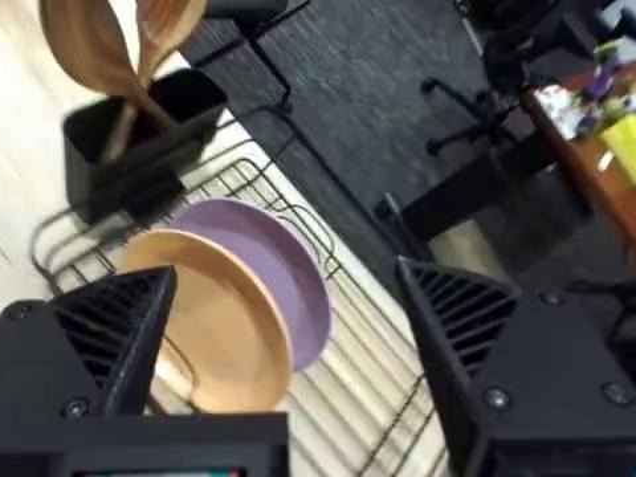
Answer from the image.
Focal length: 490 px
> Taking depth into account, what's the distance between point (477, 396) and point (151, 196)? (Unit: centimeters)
In the real scene, point (477, 396) and point (151, 196) are separated by 41.9 centimeters, point to point.
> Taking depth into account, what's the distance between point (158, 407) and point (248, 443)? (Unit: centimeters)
In the real scene, point (158, 407) and point (248, 443) are separated by 38.5 centimeters, point to point.
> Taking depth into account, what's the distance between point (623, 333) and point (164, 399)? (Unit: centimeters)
In the real scene, point (623, 333) and point (164, 399) are separated by 252.8 centimeters, point to point.
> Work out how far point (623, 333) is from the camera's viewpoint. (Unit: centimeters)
Measured from the camera, point (623, 333) is 239.8 centimeters away.
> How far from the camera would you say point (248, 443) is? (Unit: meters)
Looking through the camera, point (248, 443) is about 0.092 meters away.
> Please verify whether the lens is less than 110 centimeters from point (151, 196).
yes
